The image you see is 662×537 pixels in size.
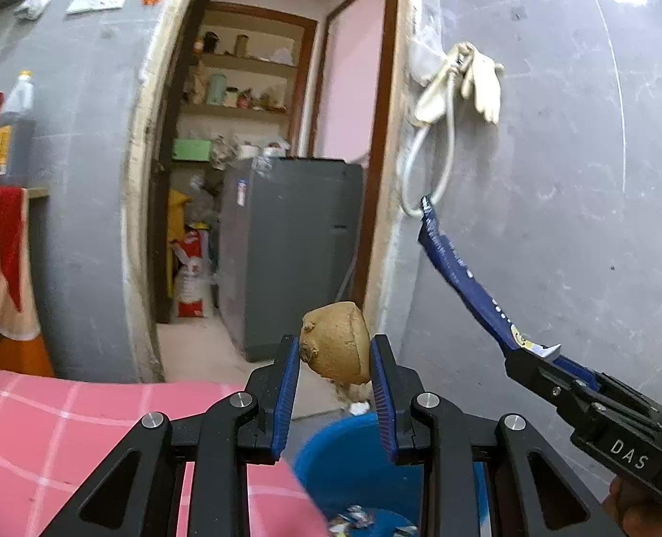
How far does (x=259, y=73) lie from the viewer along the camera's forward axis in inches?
67.34

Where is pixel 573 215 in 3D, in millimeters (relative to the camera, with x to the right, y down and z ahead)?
(528, -116, 478)

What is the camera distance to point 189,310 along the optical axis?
1.492 meters

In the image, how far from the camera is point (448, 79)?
25.34 inches

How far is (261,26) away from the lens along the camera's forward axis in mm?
1544

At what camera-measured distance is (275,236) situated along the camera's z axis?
1.106 meters

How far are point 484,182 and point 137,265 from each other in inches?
35.60

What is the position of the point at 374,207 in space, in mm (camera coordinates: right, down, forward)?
(137, -193, 915)

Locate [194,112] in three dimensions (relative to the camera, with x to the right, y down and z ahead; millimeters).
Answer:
(-884, -1008, 1570)

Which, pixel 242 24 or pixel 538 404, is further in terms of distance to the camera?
pixel 242 24

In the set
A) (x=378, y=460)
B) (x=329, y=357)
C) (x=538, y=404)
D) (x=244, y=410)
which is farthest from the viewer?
(x=538, y=404)

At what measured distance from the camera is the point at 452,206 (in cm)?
81.0

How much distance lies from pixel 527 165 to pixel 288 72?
1813 millimetres

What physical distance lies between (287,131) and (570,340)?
1.949 metres

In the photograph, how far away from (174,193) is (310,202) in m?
0.797

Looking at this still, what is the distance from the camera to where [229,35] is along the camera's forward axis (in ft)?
4.905

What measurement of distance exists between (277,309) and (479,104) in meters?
1.022

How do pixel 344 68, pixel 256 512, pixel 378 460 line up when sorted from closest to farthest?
1. pixel 256 512
2. pixel 378 460
3. pixel 344 68

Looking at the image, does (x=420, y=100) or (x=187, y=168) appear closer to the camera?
(x=420, y=100)

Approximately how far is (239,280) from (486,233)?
914mm

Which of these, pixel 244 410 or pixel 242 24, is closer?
pixel 244 410

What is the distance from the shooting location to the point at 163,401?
0.287 meters

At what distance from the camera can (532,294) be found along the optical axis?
58.1 cm
